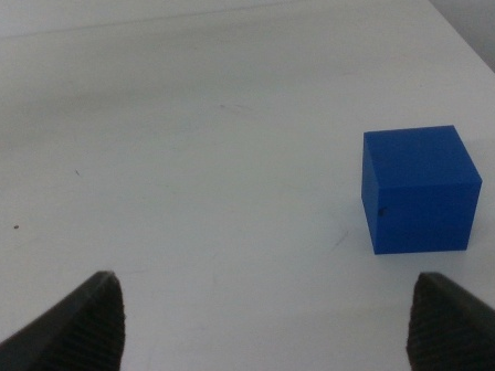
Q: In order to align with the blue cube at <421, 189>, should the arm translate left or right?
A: right
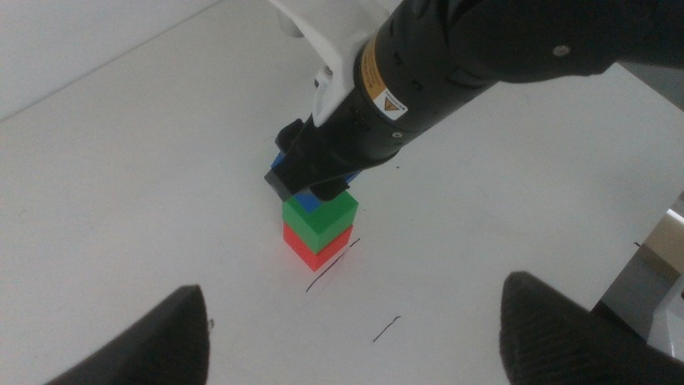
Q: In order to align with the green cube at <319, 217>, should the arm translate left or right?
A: left
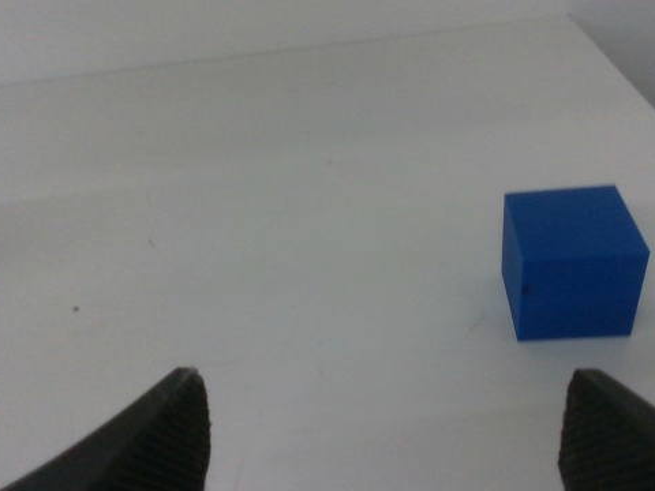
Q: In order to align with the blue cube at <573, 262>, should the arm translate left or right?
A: right
